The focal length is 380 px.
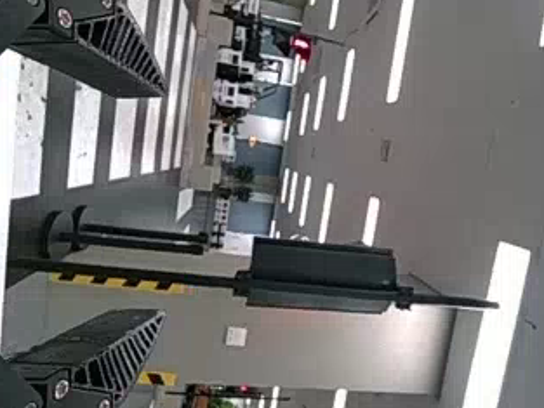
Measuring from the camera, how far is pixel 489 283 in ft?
7.39

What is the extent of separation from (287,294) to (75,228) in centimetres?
164.5

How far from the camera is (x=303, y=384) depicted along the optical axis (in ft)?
8.30

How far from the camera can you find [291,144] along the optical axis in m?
10.02

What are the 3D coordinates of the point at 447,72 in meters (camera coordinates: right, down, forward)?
(1.530, -1.152, 3.140)

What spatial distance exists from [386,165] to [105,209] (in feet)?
9.58

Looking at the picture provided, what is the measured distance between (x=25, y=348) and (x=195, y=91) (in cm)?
537.5

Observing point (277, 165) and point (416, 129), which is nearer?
point (416, 129)

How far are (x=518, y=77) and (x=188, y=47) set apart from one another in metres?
4.63

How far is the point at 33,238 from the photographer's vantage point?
2.14 m

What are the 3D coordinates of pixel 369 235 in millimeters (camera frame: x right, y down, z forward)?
(1193, 382, 4504)

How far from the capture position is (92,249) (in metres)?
2.72

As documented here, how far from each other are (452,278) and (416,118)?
172.2 cm

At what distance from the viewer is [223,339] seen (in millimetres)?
2450

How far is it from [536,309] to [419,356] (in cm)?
96.2

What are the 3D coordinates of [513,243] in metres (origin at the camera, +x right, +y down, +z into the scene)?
(1.422, 0.236, 2.090)

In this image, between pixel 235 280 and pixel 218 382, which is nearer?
pixel 235 280

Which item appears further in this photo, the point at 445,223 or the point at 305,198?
the point at 305,198

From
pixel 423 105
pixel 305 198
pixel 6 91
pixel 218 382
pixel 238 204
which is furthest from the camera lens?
pixel 238 204

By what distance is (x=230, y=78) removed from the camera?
29.550 ft

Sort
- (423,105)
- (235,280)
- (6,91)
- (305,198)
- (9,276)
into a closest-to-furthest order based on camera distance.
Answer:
(6,91) < (235,280) < (9,276) < (423,105) < (305,198)

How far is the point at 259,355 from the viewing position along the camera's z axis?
2.48 metres

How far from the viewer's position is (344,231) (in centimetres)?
545.6
